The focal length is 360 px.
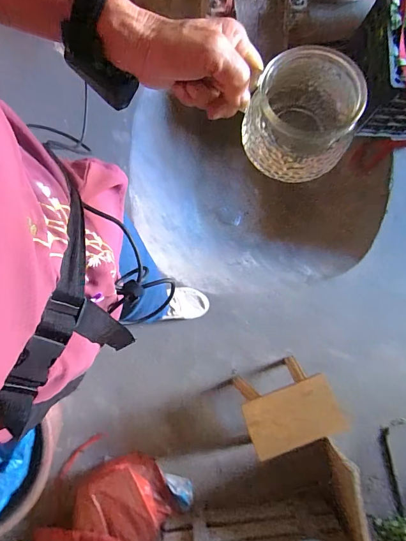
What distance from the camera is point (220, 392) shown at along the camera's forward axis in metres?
1.200

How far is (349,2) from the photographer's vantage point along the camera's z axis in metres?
1.292

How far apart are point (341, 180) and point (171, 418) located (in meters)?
1.173

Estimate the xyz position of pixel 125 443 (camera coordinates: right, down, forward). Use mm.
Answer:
(-248, 542, 1170)

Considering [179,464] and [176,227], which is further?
[176,227]

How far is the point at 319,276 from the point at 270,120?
108.2 cm

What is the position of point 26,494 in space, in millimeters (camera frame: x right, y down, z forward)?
(-455, 572, 949)

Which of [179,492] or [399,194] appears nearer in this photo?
[179,492]

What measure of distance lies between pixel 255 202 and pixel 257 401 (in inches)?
41.07

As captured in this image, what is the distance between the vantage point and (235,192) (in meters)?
1.756

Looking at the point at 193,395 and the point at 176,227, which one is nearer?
the point at 193,395

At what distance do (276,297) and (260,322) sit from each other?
0.098 meters

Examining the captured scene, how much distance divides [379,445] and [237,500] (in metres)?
0.483

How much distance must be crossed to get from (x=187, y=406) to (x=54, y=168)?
103.7cm

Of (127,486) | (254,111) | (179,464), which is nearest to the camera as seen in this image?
(254,111)

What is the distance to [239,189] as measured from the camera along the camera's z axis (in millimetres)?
1774

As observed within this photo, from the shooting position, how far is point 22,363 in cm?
30.8

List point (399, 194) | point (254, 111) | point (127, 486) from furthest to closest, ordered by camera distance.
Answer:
point (399, 194) → point (127, 486) → point (254, 111)

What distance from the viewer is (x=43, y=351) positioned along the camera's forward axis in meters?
0.318

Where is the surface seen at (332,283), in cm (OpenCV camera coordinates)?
(44.0, 4.0, 125.8)

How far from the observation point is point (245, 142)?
1.038 feet

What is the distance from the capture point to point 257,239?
1.569m

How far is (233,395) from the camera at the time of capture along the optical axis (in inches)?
47.06
